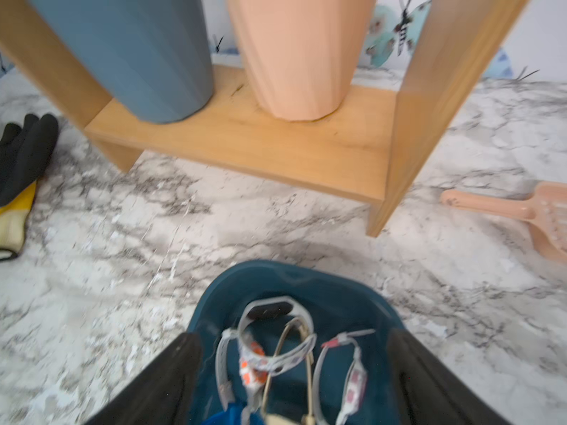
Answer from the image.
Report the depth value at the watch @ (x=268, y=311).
~222 mm
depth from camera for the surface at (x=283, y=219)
~294 mm
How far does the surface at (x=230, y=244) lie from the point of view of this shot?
~283 mm
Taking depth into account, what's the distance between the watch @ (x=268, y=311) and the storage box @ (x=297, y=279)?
~44 mm
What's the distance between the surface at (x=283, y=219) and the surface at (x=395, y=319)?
~159 mm
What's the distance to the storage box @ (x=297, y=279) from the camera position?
~205 mm
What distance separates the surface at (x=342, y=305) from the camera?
~221 mm
